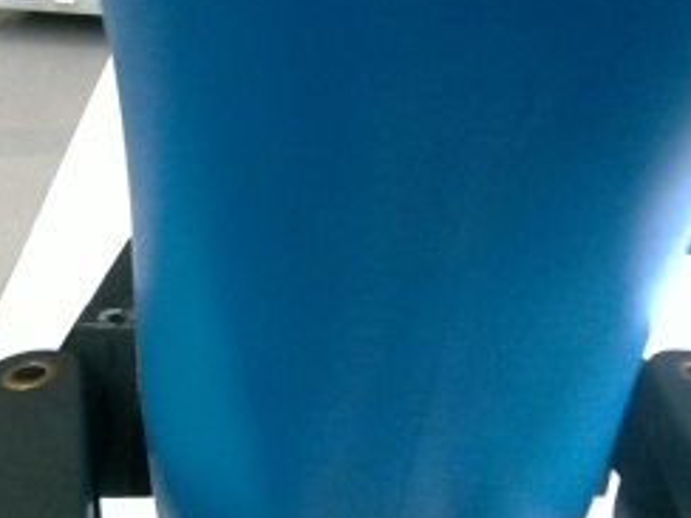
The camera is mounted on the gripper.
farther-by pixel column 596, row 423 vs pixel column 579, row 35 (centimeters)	3
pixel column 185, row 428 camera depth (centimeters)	7
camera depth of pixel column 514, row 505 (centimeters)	7
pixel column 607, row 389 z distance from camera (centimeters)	7
